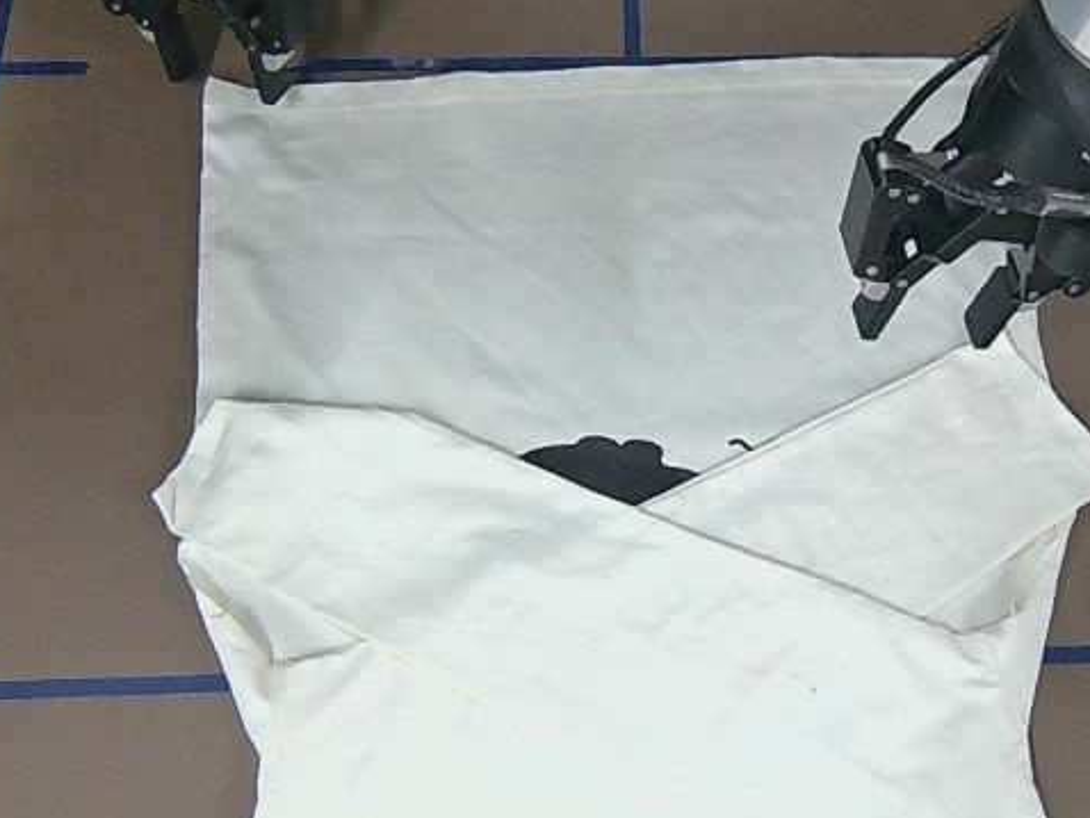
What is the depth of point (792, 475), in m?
0.878
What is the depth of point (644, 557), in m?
0.850
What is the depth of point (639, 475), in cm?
87.9
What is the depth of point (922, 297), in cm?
93.2
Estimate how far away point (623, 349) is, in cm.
91.5
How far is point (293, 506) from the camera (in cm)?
85.3
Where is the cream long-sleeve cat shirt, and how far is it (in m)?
(625, 718), 0.816 m
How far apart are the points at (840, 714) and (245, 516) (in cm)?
33.6
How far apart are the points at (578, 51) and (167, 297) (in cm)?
29.8
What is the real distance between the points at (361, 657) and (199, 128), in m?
0.365
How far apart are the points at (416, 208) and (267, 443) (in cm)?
18.0
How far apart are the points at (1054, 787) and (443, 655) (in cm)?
32.5
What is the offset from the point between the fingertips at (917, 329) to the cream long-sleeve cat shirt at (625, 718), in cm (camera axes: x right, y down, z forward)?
-14.3, 19.5, 7.9
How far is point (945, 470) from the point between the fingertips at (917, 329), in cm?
16.6
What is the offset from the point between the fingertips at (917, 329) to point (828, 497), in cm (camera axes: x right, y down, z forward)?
-3.5, 8.2, 14.0
